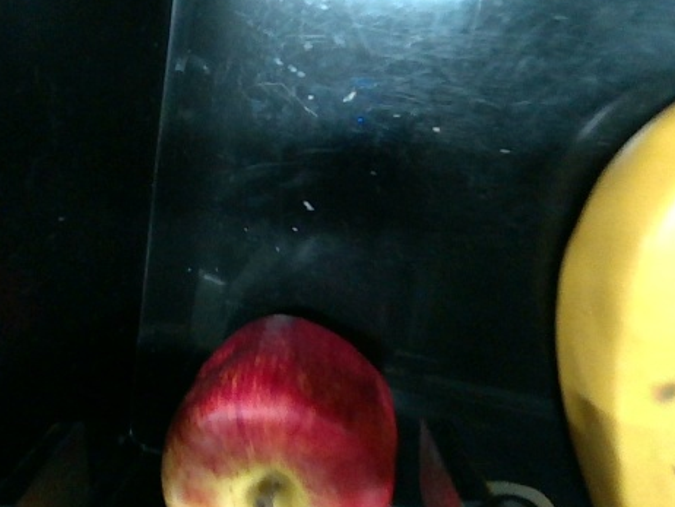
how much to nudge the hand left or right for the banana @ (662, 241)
Right 10.9 centimetres.

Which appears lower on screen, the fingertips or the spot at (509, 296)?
The fingertips.

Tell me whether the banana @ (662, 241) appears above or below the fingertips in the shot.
Above.

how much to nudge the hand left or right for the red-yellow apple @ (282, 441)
Right 0.8 centimetres.

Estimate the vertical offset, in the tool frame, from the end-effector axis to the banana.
Up 5.7 centimetres.

